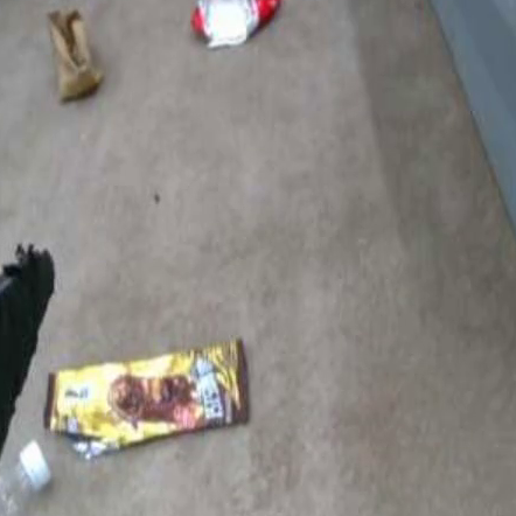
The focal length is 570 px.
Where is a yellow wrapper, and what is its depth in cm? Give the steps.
Pixel: (146, 397)
Edges: (44, 417), (247, 382)
Span in pixels = √((247 − 44)² + (417 − 382)²) = 206 px
Real span ≈ 21.0 cm
Depth = focal length × real span ÷ span in pixels = 570 × 21.0 ÷ 206 = 58.1 cm
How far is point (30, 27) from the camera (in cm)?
124.1
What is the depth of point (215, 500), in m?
0.506
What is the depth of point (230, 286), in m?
0.648
